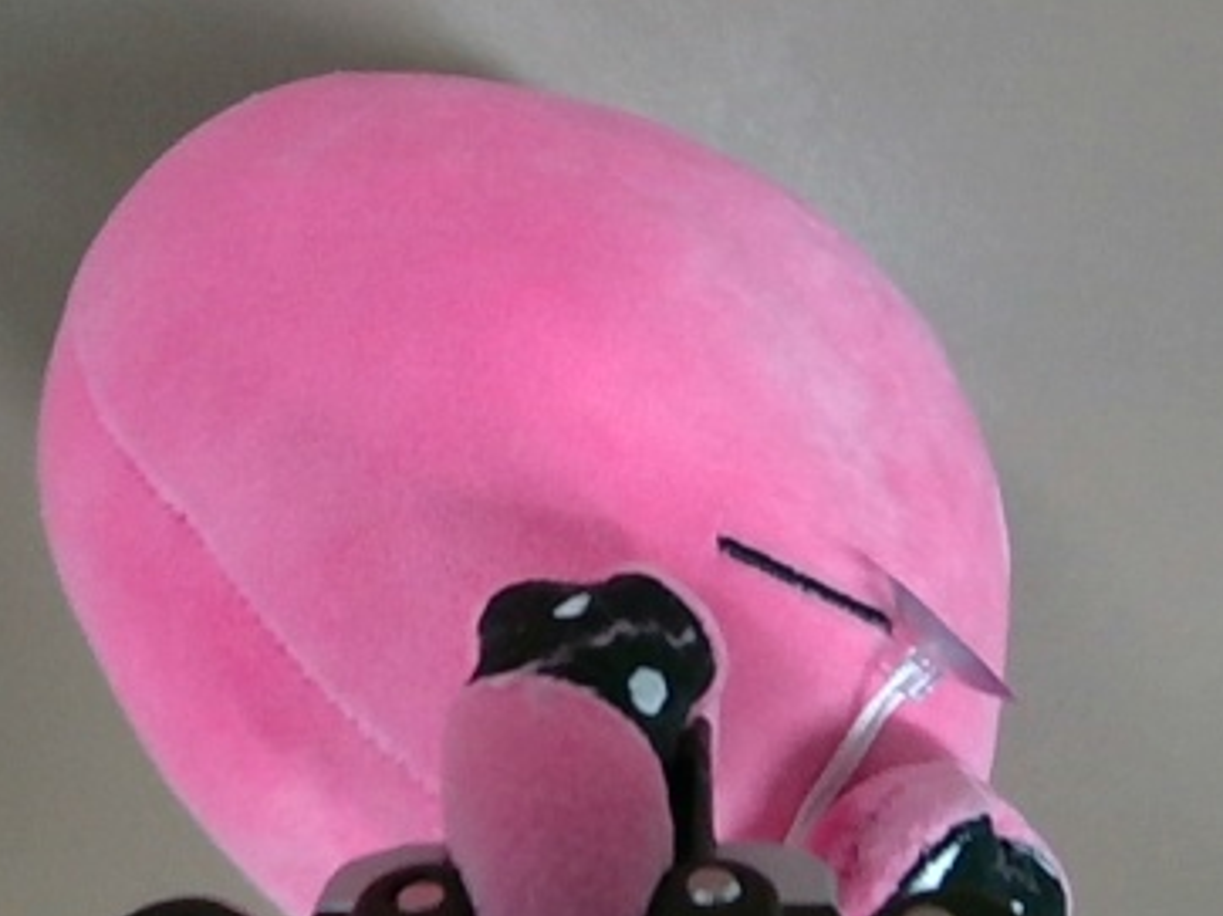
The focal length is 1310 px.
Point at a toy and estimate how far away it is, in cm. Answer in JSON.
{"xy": [417, 343], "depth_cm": 20.7}
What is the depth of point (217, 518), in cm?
19.5
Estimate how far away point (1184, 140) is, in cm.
40.7
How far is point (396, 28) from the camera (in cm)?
36.7
